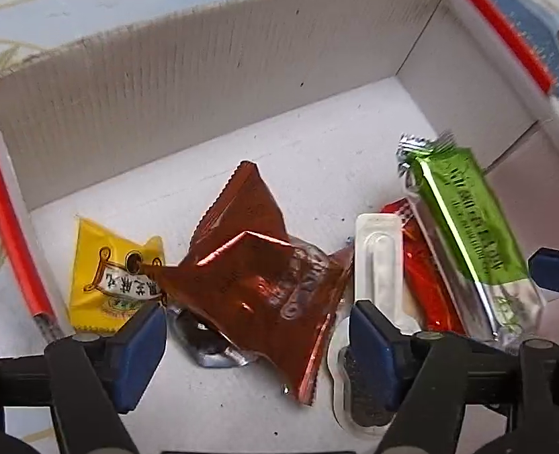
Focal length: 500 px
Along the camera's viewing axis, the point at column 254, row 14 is 8.8 inches out.
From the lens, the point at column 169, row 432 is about 9.2 inches away.
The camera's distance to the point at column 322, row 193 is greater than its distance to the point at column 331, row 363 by 1.9 inches.
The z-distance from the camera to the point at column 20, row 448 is 2.3 inches.
